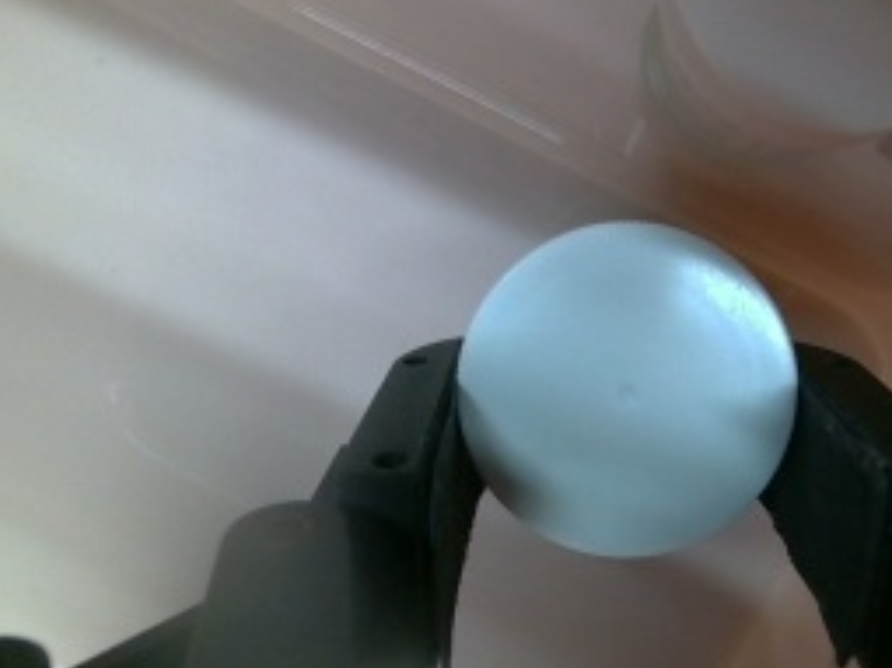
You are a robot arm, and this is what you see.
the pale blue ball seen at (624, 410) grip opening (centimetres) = 4
